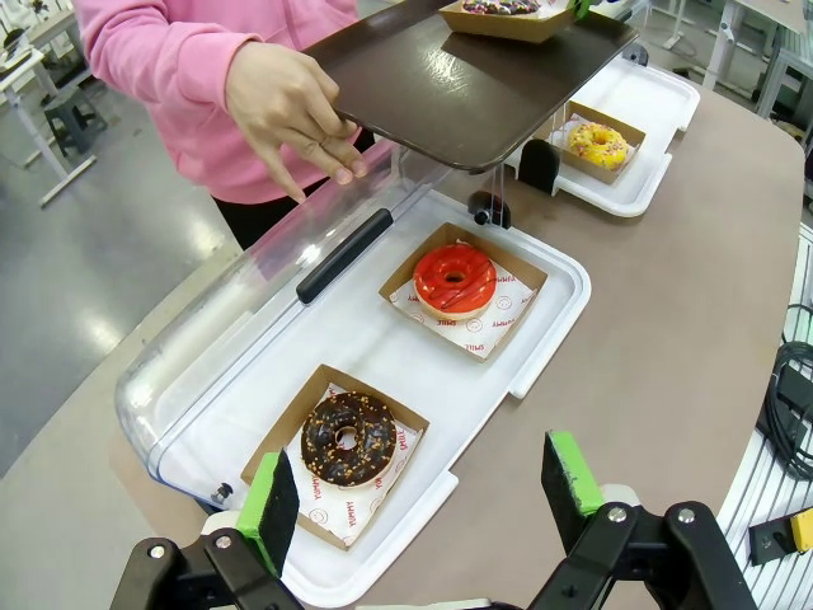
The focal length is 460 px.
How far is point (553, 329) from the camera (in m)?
0.467
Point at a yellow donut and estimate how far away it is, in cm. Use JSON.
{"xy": [600, 145], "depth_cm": 60.2}
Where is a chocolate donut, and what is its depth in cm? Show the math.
Location: (343, 467)
Opposite edges: (348, 393), (348, 486)
Apparent size = 486 − 393 = 93 px
Real size ≈ 8.9 cm
Distance = focal length × real size ÷ apparent size = 460 × 8.9 ÷ 93 = 44.0 cm
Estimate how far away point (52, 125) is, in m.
2.470
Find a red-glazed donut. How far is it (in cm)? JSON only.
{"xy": [455, 276], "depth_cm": 51.1}
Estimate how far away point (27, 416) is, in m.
1.512
